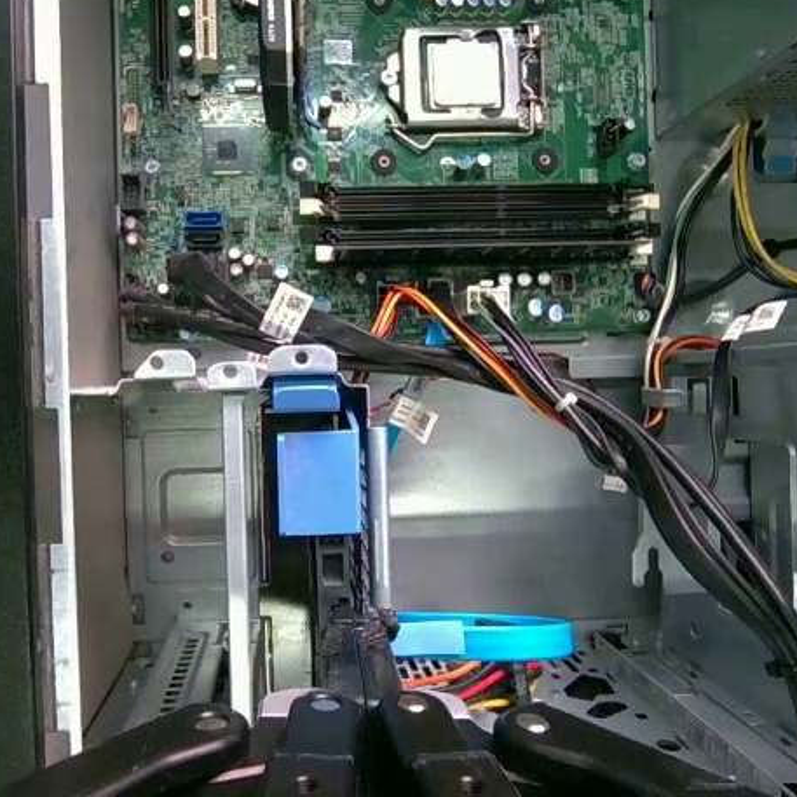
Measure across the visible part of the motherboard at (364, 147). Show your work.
Real size ≈ 24.2 cm
Edge pixels: (122, 147), (647, 147)
Size in the image = 647 - 122 = 525 px
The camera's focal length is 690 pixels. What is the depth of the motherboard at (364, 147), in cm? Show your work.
Distance = focal length * real size / size in the image = 690 * 24.2 / 525 = 31.8 cm
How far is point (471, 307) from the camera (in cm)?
29.4
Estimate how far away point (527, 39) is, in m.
0.316
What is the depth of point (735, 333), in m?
0.259
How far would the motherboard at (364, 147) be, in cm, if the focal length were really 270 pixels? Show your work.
Distance = focal length * real size / size in the image = 270 * 24.2 / 525 = 12.4 cm
